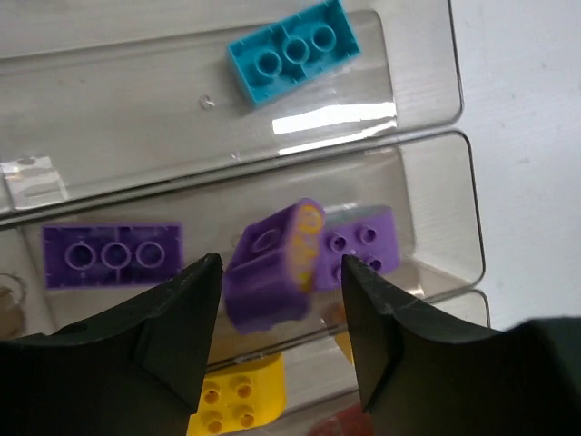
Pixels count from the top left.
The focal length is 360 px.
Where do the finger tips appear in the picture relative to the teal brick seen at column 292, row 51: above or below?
The finger tips appear below the teal brick seen at column 292, row 51 in the picture.
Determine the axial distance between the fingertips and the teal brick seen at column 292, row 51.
Something like 10.1 centimetres.
